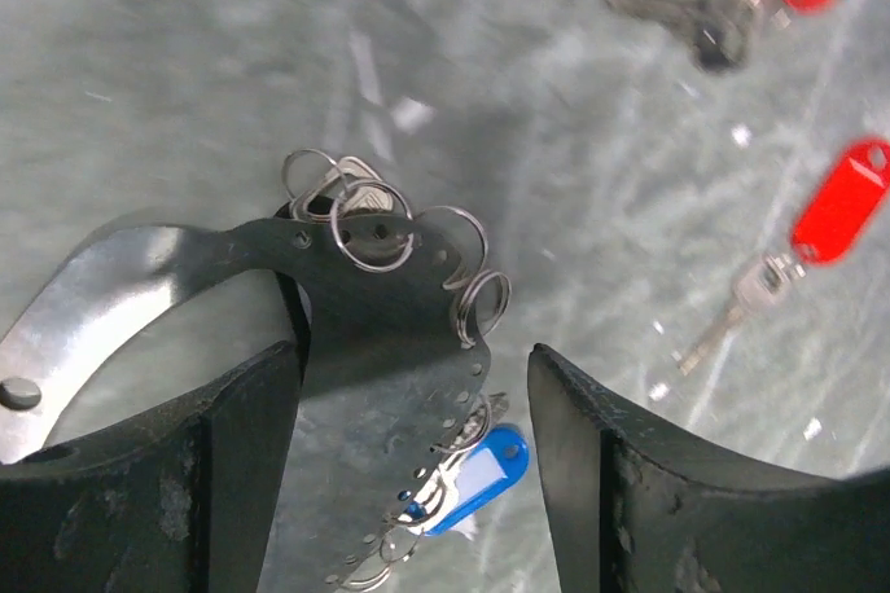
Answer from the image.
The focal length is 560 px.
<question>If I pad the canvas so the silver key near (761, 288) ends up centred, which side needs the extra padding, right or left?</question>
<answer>Right</answer>
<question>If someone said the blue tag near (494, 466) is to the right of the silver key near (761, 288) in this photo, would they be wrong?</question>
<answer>Yes</answer>
